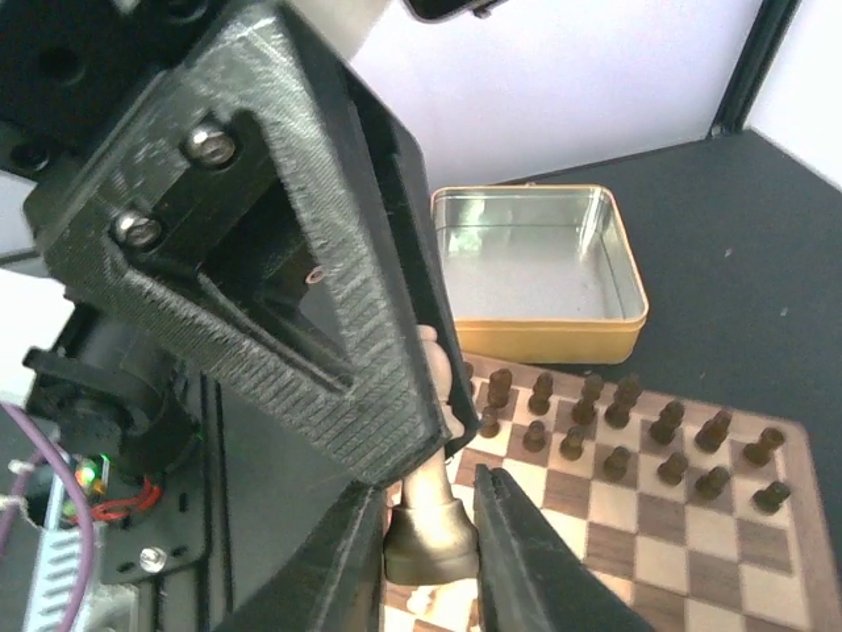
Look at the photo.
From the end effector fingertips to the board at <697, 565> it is 30.5 centimetres.
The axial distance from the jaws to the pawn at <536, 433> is 21.5 centimetres.
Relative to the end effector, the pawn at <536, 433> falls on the right.
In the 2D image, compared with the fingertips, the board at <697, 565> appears lower.
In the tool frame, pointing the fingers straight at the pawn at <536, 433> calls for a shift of 7.7 centimetres to the right and 15.6 centimetres down.
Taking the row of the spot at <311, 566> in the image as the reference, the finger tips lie above it.
